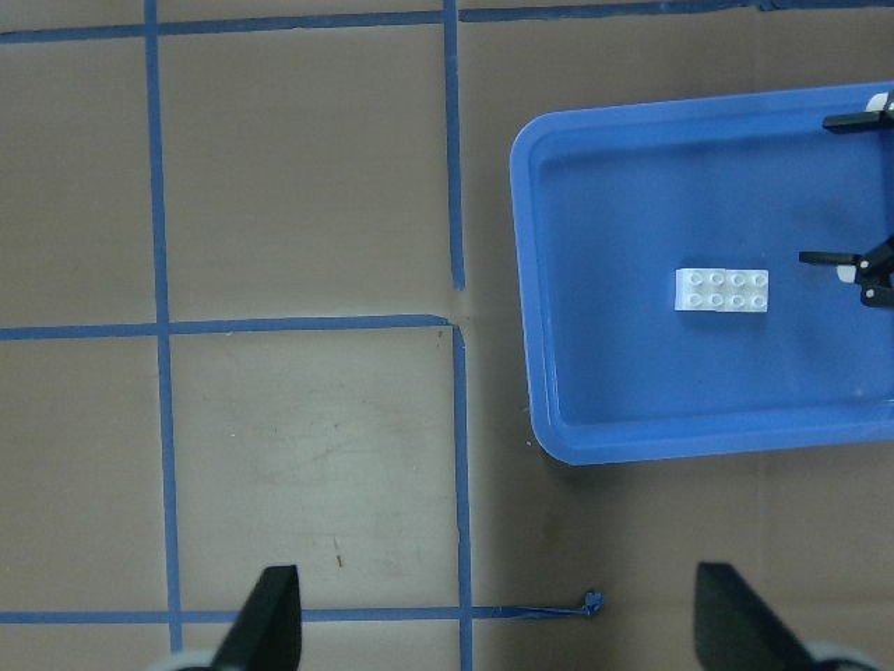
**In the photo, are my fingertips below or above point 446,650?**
above

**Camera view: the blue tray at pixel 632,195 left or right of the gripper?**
right

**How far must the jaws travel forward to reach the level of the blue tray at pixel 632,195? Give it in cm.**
36.6cm

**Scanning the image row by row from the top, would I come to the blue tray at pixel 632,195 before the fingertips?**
yes

